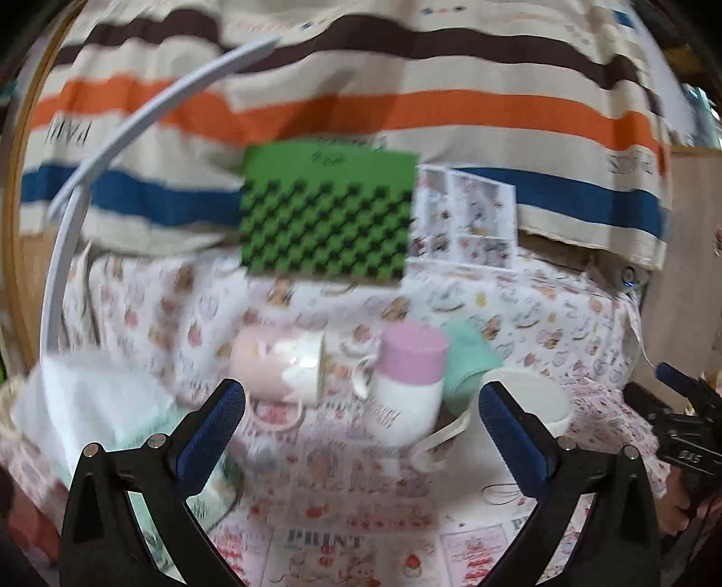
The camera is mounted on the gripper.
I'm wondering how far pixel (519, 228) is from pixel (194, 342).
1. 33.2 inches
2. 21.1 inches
2. 21.1 inches
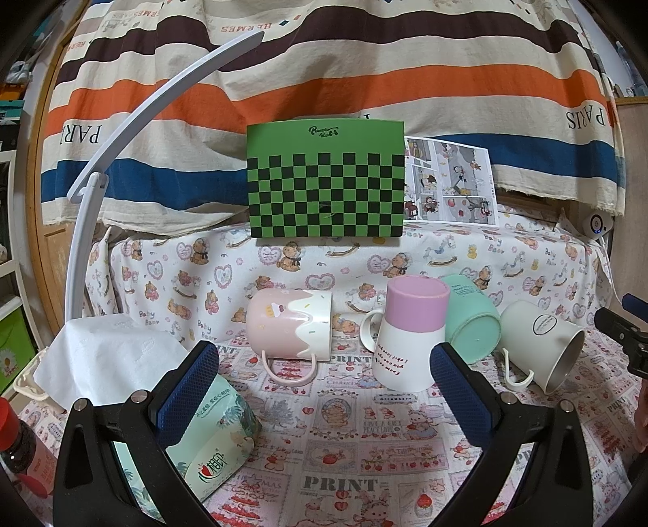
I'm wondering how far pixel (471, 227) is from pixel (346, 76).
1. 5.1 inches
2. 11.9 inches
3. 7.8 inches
2. 11.9 inches
